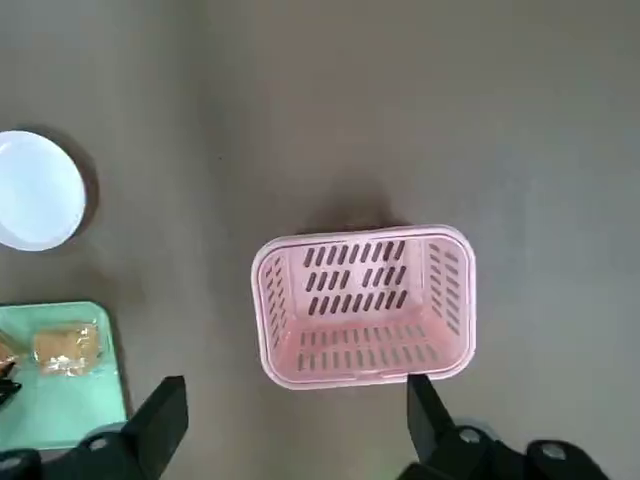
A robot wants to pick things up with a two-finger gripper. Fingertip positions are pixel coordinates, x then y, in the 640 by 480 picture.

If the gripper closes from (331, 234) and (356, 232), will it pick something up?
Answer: No

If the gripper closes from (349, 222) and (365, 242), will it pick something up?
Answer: No

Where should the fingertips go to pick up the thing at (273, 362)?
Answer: [[356, 219], [357, 245]]

